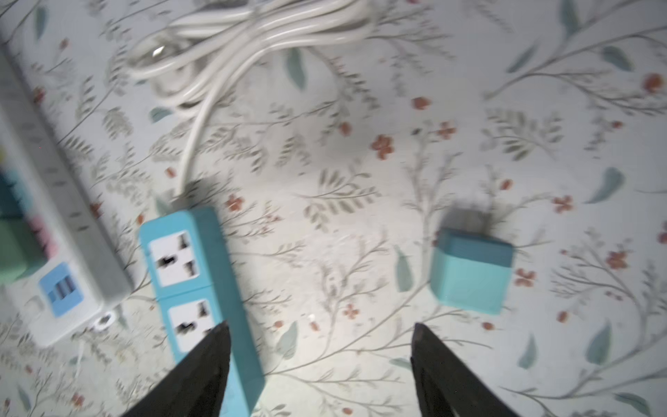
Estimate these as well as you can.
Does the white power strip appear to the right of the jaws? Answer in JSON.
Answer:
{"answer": false}
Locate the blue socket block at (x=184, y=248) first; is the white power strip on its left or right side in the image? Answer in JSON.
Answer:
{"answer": "left"}
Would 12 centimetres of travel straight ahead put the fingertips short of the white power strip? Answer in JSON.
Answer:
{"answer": false}
